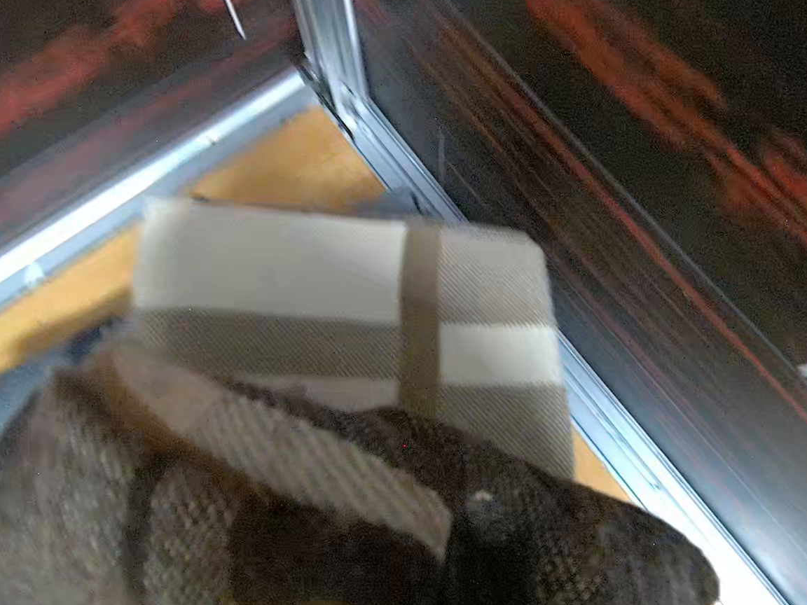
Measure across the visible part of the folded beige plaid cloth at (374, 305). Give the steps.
True size: about 24.3 cm
Opposite edges: (140, 236), (561, 361)
Size in the image = sqrt((561 - 140)^2 + (361 - 236)^2) = 439 px
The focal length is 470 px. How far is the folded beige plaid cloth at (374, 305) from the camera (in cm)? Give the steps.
Distance = focal length * true size / size in the image = 470 * 24.3 / 439 = 26.0 cm
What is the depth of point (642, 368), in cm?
29.1
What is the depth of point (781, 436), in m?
0.21
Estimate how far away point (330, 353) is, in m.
0.26
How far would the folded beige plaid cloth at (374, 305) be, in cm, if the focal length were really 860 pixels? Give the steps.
Distance = focal length * true size / size in the image = 860 * 24.3 / 439 = 47.6 cm
